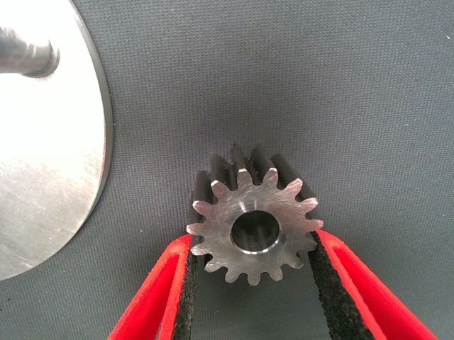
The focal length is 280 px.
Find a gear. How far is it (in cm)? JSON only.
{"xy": [254, 226], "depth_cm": 9.4}
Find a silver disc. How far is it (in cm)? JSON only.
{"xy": [55, 125], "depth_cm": 8.4}
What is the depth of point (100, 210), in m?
0.103
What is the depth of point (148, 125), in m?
0.092
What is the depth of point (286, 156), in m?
0.099
